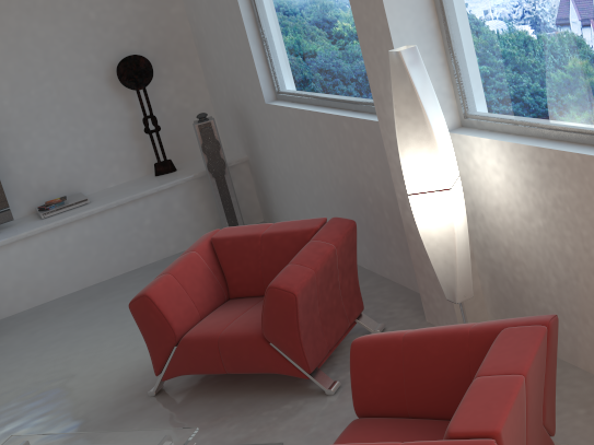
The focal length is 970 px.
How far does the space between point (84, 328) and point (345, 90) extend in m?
2.73

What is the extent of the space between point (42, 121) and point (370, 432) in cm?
556

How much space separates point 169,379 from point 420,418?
2409 millimetres

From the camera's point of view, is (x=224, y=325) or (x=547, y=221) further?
(x=224, y=325)

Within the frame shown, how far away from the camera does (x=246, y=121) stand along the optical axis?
8.51m

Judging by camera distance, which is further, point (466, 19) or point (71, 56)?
point (71, 56)

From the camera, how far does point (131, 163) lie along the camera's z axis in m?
9.09

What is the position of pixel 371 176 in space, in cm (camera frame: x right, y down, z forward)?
(50, -31, 650)

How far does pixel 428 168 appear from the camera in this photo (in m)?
4.84

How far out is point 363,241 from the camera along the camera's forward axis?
7.02 m

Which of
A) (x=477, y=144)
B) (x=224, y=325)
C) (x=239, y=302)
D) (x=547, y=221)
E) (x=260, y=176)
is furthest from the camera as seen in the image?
(x=260, y=176)

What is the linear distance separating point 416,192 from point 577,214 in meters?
0.82

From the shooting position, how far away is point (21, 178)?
343 inches

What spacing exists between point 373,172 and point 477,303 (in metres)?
1.26

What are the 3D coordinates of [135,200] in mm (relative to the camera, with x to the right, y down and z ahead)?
(-1418, -194, 8545)

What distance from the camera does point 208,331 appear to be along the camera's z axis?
568 cm

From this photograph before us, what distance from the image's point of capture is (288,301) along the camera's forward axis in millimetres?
5272

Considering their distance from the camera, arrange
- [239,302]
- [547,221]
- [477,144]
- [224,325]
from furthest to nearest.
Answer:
[239,302] → [224,325] → [477,144] → [547,221]

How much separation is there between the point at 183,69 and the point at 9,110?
162 cm

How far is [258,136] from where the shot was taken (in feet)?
27.4

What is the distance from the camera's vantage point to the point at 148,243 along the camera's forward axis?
8.66 m

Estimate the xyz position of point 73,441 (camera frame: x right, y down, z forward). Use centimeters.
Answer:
(-113, 111, 503)
